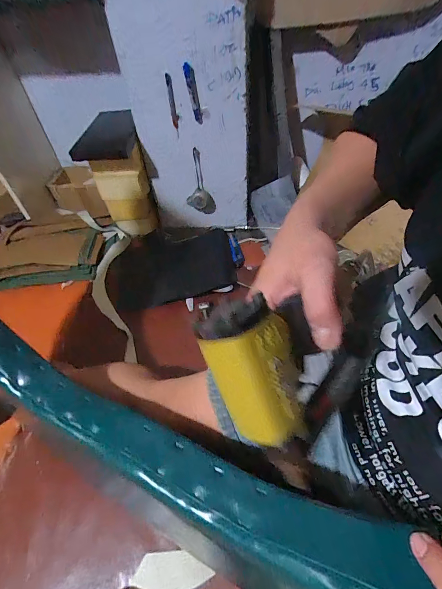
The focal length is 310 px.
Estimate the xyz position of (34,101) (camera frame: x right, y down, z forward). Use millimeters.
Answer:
(-617, -640, 1041)

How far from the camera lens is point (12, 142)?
125.1 cm

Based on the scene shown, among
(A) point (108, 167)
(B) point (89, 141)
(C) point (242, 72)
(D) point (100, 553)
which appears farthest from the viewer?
(A) point (108, 167)

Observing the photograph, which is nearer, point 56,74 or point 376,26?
point 376,26

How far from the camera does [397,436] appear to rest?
300 mm

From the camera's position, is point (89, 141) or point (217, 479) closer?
point (217, 479)

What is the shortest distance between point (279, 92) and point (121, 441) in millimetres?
933

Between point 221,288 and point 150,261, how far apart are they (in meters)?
0.304

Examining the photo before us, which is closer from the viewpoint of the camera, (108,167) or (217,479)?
(217,479)

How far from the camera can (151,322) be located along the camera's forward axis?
1017 mm

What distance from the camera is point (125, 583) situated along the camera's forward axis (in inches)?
21.66

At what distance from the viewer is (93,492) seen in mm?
633

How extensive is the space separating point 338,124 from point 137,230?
740mm

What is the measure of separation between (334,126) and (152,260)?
0.720 metres

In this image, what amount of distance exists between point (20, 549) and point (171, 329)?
0.606 metres

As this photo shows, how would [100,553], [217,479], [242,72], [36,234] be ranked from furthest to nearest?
[36,234] → [242,72] → [100,553] → [217,479]

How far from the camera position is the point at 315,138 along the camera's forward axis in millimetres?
1035

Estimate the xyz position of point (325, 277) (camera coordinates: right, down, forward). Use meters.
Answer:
(0.077, -0.013, 0.234)

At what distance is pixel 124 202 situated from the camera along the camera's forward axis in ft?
3.393

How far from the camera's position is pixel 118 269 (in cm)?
104.9

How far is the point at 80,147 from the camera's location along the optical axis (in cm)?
84.8

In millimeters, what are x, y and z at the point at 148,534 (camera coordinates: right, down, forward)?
(-139, 457, 598)

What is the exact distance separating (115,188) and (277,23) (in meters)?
0.610
